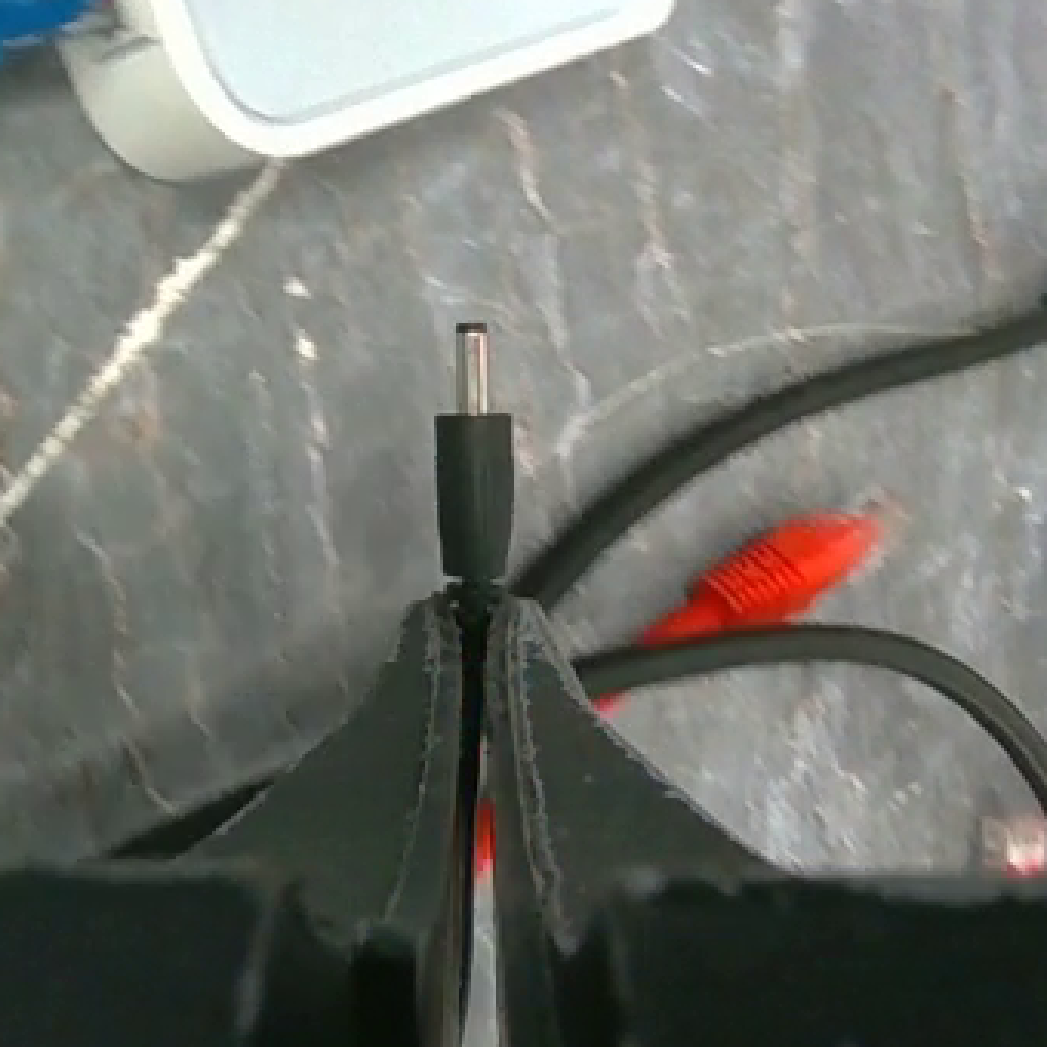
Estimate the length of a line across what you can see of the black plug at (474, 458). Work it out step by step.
True size: about 2.9 cm
Edges: (474, 324), (474, 586)
Apparent size = 586 - 324 = 262 px
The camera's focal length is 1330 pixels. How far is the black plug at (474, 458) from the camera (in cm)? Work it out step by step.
Depth = focal length * true size / apparent size = 1330 * 2.9 / 262 = 14.7 cm
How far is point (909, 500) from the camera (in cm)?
24.4
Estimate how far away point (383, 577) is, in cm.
16.7
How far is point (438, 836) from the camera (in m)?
0.082
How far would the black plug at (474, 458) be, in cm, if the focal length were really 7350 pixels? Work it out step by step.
Depth = focal length * true size / apparent size = 7350 * 2.9 / 262 = 81.4 cm
